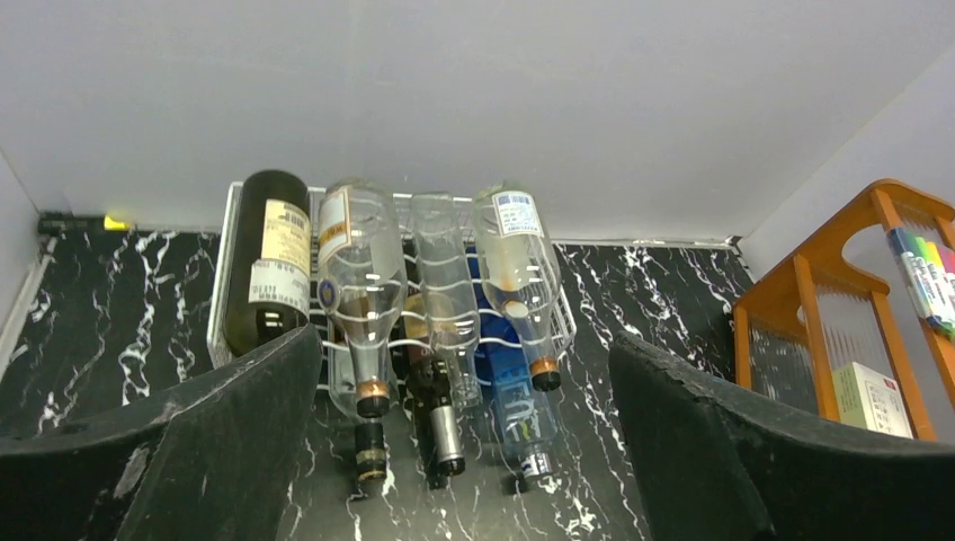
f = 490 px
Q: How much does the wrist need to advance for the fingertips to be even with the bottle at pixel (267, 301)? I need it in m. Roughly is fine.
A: 0.17 m.
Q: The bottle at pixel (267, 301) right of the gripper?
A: No.
